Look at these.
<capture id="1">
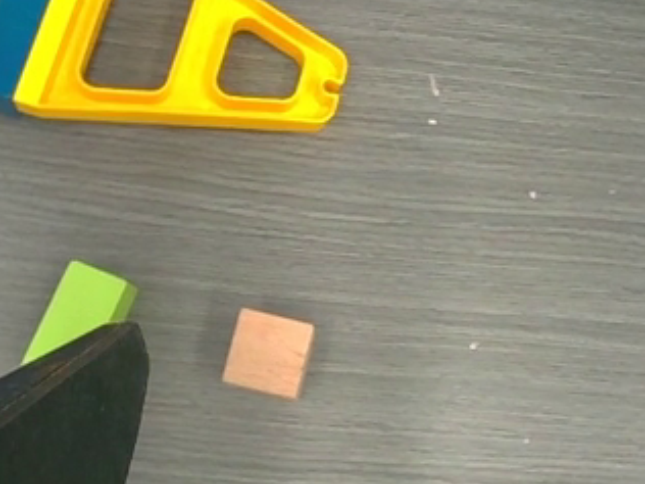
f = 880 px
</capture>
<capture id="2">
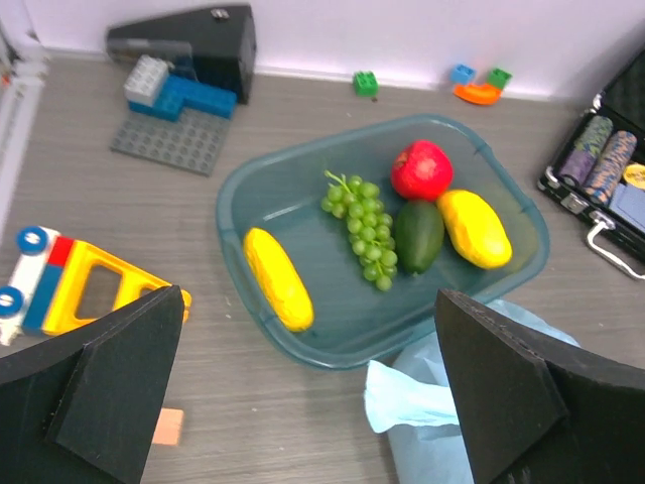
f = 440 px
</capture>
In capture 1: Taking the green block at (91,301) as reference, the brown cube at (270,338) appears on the right side in the photo.
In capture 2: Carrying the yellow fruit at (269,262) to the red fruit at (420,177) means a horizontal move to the right in the frame.
